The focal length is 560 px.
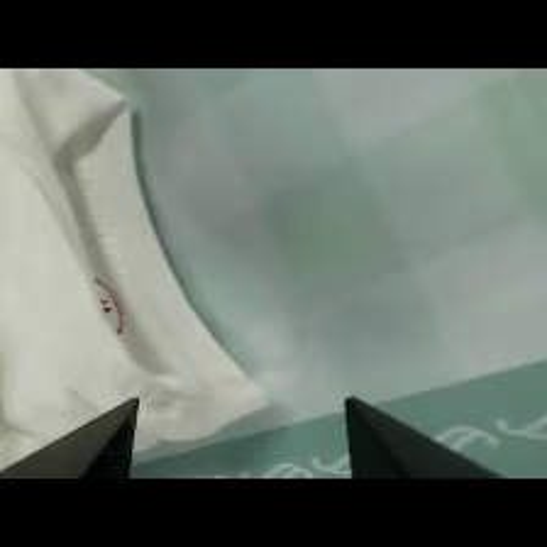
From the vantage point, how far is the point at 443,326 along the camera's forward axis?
181mm

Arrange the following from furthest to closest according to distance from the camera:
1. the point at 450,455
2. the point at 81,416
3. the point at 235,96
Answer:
the point at 81,416 > the point at 235,96 > the point at 450,455

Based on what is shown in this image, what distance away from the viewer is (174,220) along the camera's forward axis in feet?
0.72

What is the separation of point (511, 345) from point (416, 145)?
6.8 centimetres

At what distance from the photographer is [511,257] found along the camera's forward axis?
167 millimetres

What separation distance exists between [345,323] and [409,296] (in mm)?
24

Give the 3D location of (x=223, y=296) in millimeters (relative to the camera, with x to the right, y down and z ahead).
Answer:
(-5, -3, 218)

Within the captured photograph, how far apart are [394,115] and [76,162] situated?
5.18 inches

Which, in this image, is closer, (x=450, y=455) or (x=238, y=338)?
(x=450, y=455)

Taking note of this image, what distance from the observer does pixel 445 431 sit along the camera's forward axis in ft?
0.62

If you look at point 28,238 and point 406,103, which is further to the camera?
point 28,238

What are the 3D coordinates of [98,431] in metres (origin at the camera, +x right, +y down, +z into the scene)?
(-0.040, 0.037, 0.161)

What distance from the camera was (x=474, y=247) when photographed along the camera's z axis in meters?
0.17

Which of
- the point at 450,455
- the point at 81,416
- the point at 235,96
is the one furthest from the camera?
the point at 81,416

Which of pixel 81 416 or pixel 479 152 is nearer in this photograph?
pixel 479 152

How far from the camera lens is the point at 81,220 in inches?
9.56

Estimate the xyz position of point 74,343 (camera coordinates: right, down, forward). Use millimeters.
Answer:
(-77, 18, 263)

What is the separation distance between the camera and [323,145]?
186 mm

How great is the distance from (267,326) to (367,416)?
5.4 cm

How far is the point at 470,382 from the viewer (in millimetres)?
183

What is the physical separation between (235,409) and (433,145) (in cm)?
12.3

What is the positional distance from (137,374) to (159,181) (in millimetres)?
84

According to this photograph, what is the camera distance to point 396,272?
0.18 metres
